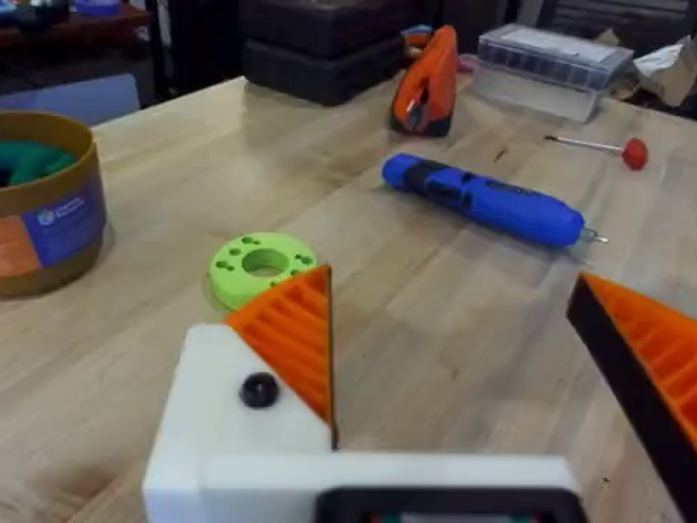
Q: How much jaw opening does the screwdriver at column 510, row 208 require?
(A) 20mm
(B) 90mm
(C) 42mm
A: C
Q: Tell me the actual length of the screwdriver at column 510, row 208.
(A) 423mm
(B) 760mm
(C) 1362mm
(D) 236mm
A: D
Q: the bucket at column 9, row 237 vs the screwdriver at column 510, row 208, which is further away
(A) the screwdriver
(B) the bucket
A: A
